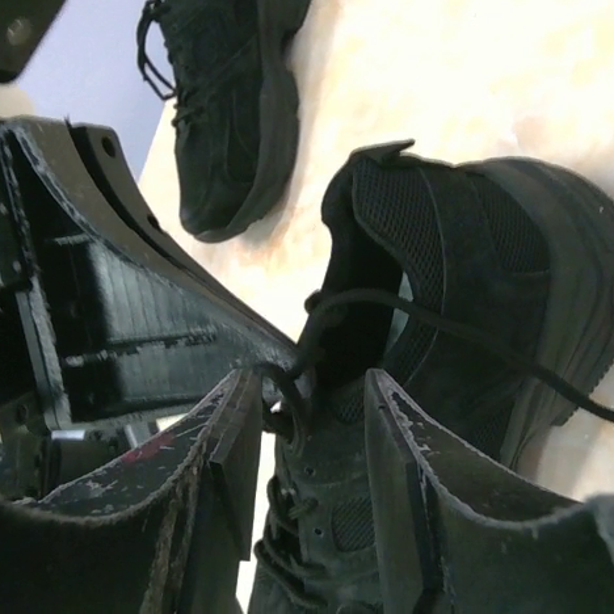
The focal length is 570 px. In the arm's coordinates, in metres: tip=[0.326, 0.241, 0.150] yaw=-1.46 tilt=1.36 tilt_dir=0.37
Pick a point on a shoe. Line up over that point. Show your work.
Shoe: pixel (228, 24)
Where the gripper would land: (480, 414)
Error right in the picture ~ -0.171 m
Error up in the picture ~ 0.308 m
Picture right, in the arm's axes = (cos(yaw), sin(yaw)) = (cos(-1.46), sin(-1.46)) = (0.111, -0.994)
Picture up, in the arm's axes = (-sin(yaw), cos(yaw)) = (0.994, 0.111)
Move = error right * picture right + error up * picture up = -0.171 * (0.111, -0.994) + 0.308 * (0.994, 0.111) = (0.287, 0.204) m
Goal = tip + move = (0.326, 0.241) + (0.287, 0.204) = (0.613, 0.445) m
Length of the move = sqrt(0.287**2 + 0.204**2) = 0.352 m
Lined up already (within 0.02 m)? 0.352 >= 0.02, so no
